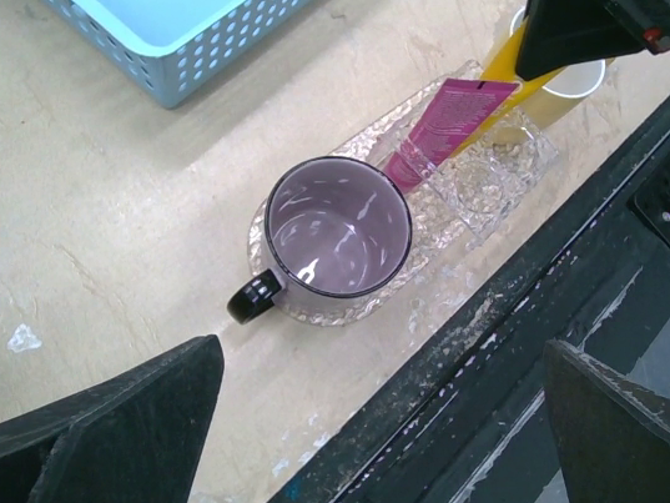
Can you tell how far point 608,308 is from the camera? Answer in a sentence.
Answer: It's roughly 444 mm from the lens.
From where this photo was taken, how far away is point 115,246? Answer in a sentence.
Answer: That's 385 mm.
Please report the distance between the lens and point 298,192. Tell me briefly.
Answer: Roughly 354 mm.
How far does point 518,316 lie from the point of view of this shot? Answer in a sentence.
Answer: It's about 429 mm away.
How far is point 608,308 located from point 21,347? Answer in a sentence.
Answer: I'd say 440 mm.
